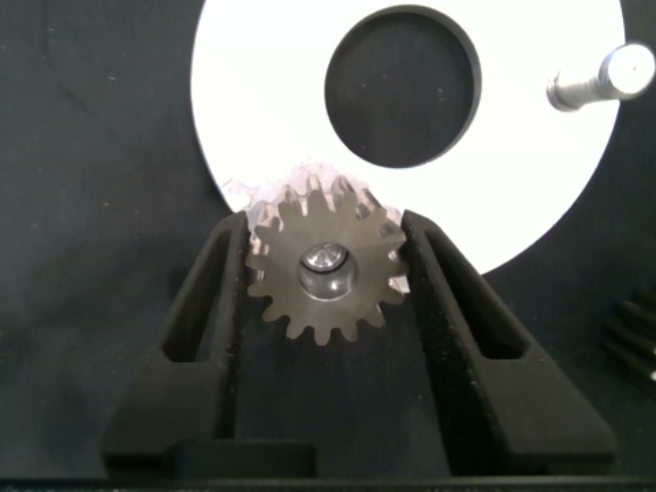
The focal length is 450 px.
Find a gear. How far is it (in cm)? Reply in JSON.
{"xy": [328, 239], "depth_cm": 11.0}
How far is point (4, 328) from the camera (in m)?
0.178
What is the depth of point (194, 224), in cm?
16.4
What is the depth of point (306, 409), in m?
0.178
